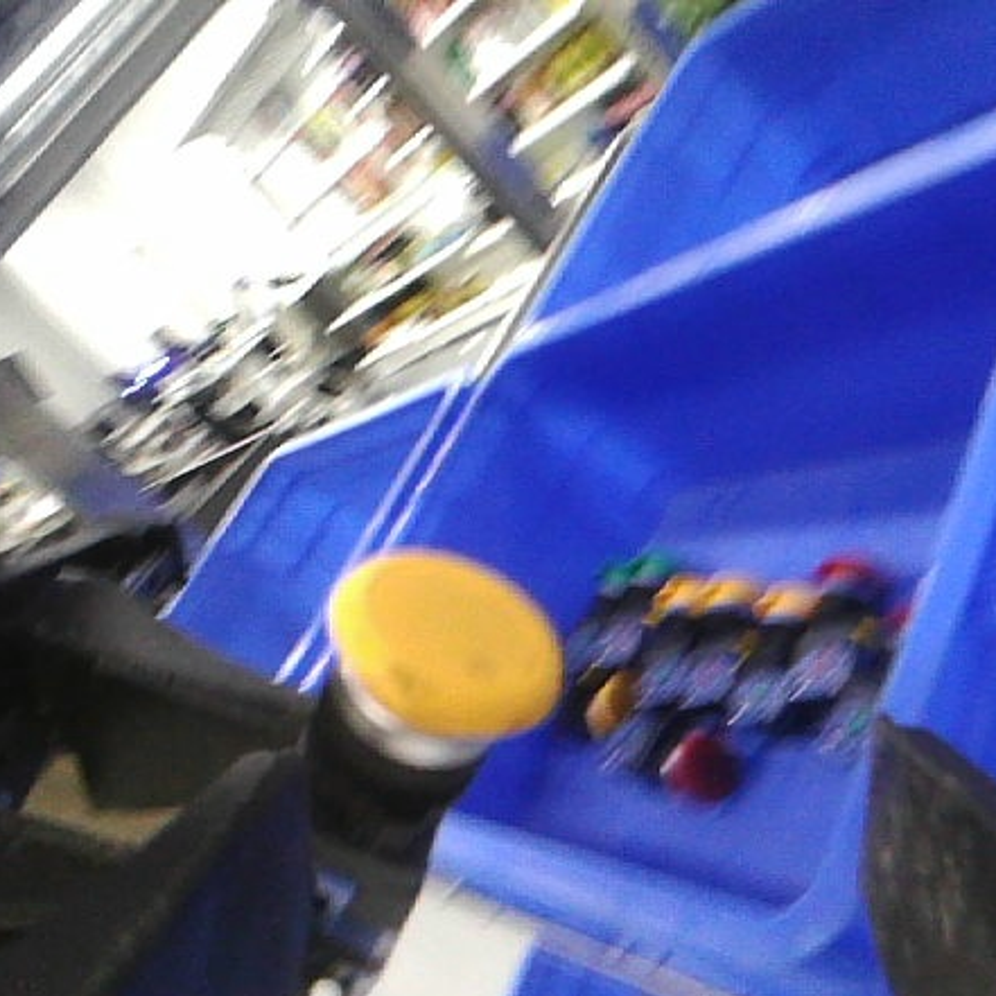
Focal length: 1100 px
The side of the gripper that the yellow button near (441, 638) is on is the left.
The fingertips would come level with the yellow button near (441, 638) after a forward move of 2 inches.
